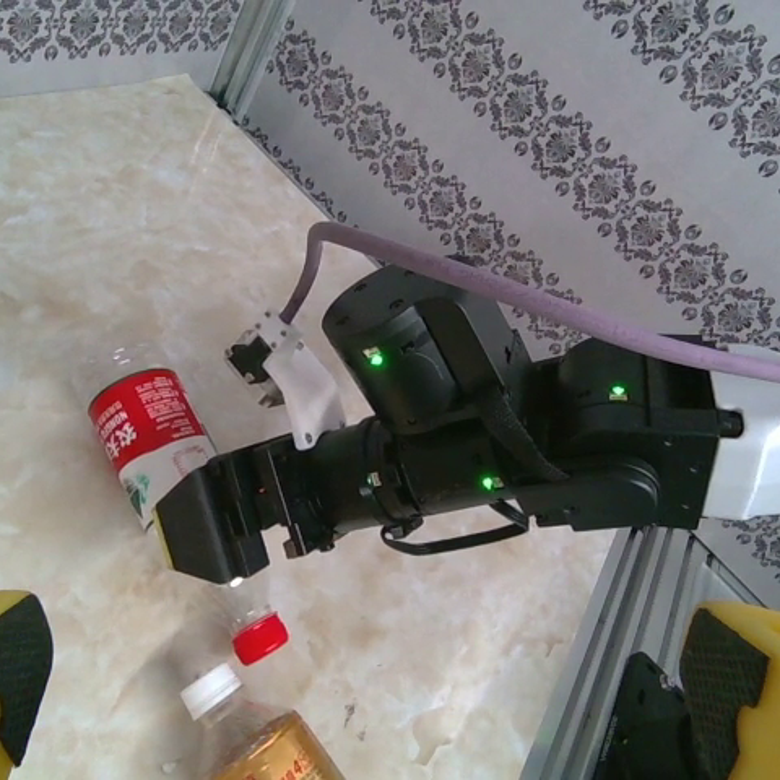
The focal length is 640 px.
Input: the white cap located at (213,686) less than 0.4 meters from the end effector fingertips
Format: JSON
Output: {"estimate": true}
